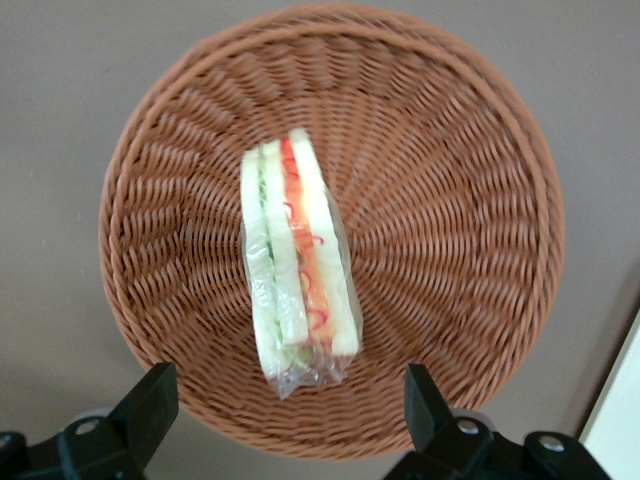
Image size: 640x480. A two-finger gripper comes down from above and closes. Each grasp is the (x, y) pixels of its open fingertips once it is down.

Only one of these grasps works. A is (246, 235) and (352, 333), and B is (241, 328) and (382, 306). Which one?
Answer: B

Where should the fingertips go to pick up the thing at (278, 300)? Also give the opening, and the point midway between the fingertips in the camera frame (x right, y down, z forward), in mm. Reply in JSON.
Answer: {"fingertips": [[221, 308], [379, 252]], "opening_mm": 89, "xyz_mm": [-12, 19, 203]}

